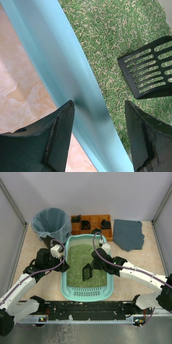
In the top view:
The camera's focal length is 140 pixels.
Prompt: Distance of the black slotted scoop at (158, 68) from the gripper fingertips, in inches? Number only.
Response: 6.0

